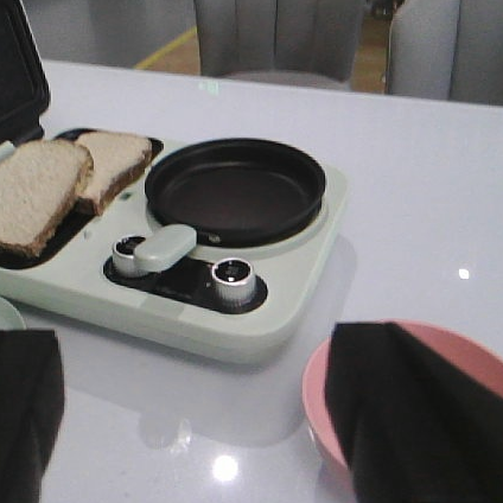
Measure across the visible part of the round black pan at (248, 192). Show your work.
Physical size ≈ 15.7 cm
Edges: (146, 192), (323, 192)
Size in the image = 323 - 146 = 177 px
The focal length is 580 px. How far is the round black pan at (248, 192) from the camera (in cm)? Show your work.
Depth = focal length × physical size / size in the image = 580 × 15.7 / 177 = 51.4 cm
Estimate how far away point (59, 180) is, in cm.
53.0
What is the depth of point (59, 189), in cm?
52.2
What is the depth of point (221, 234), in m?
0.471
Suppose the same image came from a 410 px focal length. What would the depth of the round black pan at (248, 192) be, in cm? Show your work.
Depth = focal length × physical size / size in the image = 410 × 15.7 / 177 = 36.4 cm
